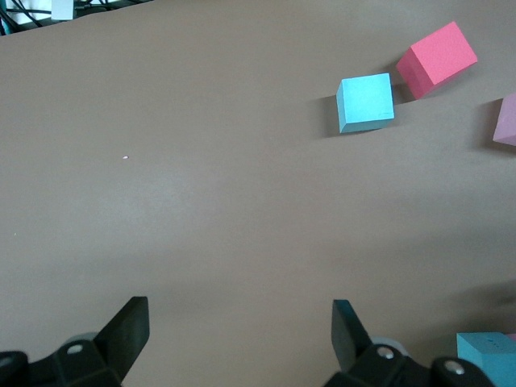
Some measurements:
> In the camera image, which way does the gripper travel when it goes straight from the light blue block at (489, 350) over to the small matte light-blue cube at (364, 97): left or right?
left
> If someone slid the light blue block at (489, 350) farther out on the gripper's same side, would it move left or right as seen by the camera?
right
